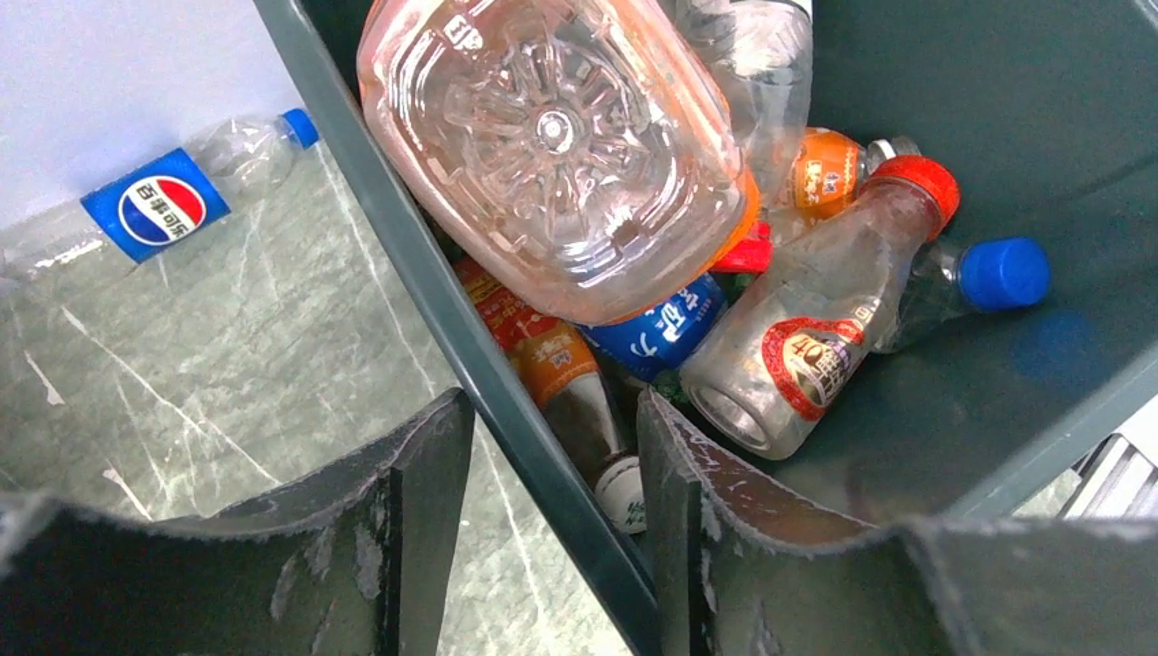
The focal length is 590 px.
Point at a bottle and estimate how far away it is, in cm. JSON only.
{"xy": [773, 362], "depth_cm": 23.1}
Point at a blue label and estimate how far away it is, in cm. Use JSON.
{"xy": [163, 201], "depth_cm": 42.4}
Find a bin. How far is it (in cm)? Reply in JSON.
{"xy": [1015, 82], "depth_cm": 24.5}
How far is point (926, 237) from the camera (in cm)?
26.6
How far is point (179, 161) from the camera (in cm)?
43.1
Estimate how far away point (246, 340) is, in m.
0.46
